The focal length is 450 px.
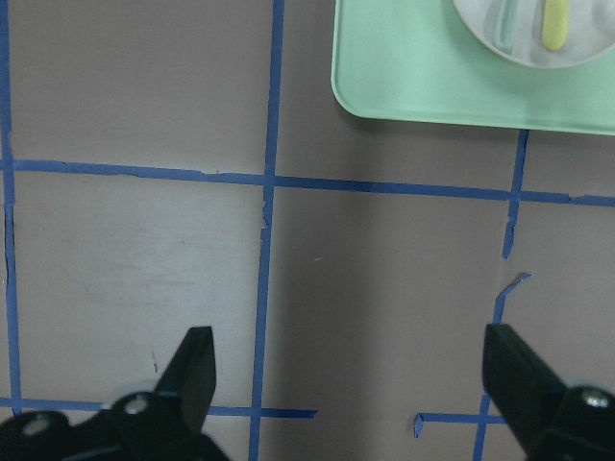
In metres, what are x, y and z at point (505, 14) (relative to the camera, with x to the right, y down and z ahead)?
(0.170, -0.191, 0.400)

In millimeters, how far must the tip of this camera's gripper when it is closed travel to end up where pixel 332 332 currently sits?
298

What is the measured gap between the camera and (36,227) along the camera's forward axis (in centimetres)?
41.6

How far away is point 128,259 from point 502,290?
0.367 meters

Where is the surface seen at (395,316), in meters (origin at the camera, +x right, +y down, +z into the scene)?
(0.080, 0.088, 0.450)

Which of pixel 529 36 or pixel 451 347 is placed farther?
pixel 451 347

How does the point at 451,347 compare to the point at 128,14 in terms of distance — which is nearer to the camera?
the point at 128,14

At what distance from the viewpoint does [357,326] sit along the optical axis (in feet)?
1.475

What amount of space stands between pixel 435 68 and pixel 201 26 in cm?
21.3

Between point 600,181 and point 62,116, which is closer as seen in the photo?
point 62,116

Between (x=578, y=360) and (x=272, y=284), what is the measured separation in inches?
12.92

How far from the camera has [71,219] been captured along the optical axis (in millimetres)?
417

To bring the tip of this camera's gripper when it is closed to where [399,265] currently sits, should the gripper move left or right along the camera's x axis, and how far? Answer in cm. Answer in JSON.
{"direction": "right", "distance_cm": 7.1}

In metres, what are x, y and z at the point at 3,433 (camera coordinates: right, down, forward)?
(-0.063, 0.041, 0.090)

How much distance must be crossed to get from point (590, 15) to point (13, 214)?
55.8 cm

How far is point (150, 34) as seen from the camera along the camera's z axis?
39.5cm

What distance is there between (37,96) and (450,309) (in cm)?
43.4

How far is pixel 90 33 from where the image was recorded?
392 millimetres

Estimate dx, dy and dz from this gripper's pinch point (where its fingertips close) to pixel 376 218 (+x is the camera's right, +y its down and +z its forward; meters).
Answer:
(0.047, -0.049, 0.273)

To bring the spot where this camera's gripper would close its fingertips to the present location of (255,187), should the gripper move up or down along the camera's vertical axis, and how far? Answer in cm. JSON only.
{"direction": "up", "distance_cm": 7.7}

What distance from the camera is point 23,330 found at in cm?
43.2

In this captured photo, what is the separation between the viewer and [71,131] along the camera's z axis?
405mm

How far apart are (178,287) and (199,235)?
0.055m

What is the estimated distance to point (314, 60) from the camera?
15.96 inches

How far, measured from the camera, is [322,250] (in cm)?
43.5
